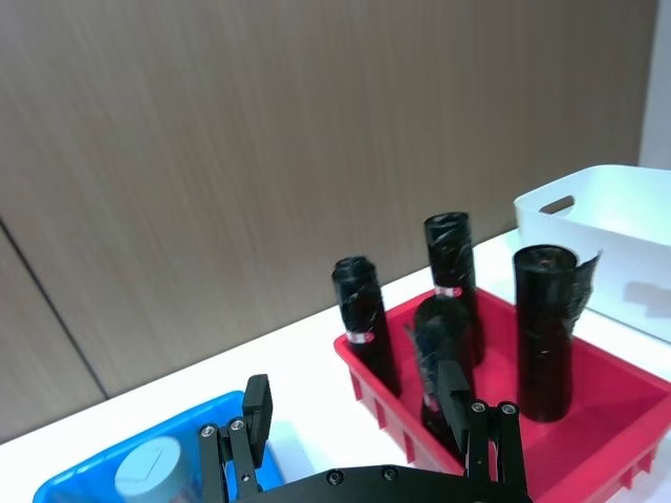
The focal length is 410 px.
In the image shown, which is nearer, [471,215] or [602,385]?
[602,385]

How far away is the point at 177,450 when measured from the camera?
12.51 inches

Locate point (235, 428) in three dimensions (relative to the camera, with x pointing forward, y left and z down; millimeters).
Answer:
(157, 39, 70)

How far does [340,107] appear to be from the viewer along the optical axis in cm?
53.2

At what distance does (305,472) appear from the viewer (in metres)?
0.379

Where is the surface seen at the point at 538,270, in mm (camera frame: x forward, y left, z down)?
(304, -148, 19)

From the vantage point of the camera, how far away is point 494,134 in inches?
25.55

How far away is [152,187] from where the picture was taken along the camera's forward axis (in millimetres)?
471

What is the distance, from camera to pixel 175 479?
30.6 centimetres

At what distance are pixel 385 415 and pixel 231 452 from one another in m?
0.268

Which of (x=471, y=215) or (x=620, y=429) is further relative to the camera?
(x=471, y=215)

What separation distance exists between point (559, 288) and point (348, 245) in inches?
13.34

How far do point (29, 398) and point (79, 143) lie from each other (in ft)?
1.016

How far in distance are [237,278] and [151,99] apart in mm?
237

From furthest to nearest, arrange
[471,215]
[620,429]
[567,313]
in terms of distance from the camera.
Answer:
[471,215], [620,429], [567,313]

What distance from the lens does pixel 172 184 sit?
0.479 metres

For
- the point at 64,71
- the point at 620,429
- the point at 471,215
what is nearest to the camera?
the point at 620,429

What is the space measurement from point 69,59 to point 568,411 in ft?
1.907

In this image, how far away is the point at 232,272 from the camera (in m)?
0.543

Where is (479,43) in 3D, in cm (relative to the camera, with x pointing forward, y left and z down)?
(58.6, -20.3, -28.9)

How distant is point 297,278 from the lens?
0.585 meters

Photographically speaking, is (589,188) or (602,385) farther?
(589,188)

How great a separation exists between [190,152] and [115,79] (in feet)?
0.335
